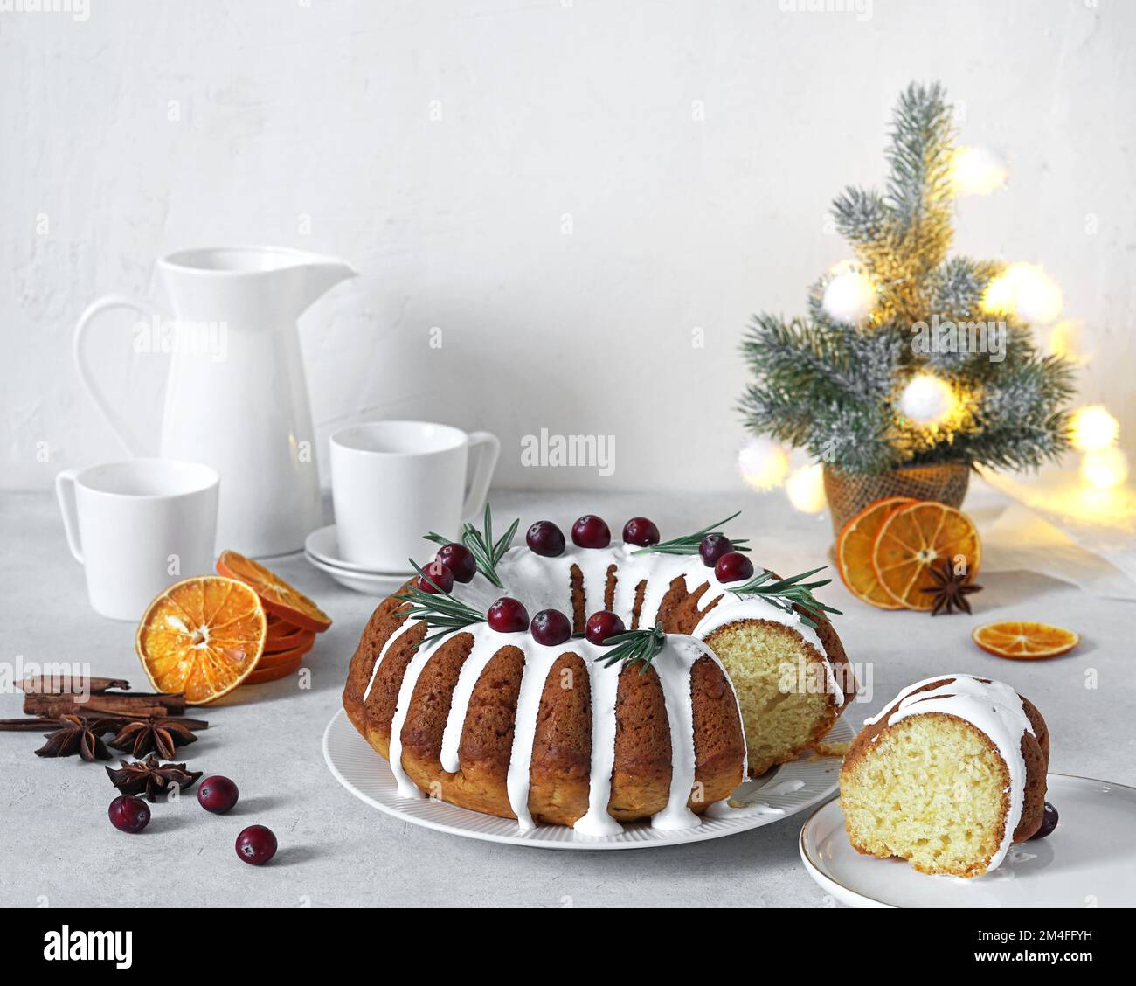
<question>The bundt cake at pixel x=579, y=705 is how far from the slice of cake at pixel x=947, y=774?</question>
<answer>16.9 centimetres</answer>
<question>The white ceramic pitcher at pixel x=234, y=383 is how far from the white mug at pixel x=405, y=488?</question>
<answer>14.1 centimetres</answer>
<question>The white round plate at pixel x=488, y=827 is how far from the spot at x=405, y=756?</question>
<answer>5.8 centimetres</answer>
<question>The spot at x=920, y=161 is how far from the spot at x=638, y=614?</question>
<answer>39.6 centimetres</answer>
<question>What distance separates the slice of cake at pixel x=947, y=774 from the camera?</question>
<answer>96.2 centimetres</answer>
<question>The bundt cake at pixel x=579, y=705 vs the white mug at pixel x=405, y=488: is the first one nearer the camera? Yes or no?</question>
<answer>yes</answer>
<question>Which of the white ceramic pitcher at pixel x=234, y=383 and the white round plate at pixel x=488, y=827 is the camera farther from?</question>
<answer>the white ceramic pitcher</answer>
<question>Estimate the distance from the camera to the spot at x=638, y=614.</question>
<answer>113.7 centimetres</answer>
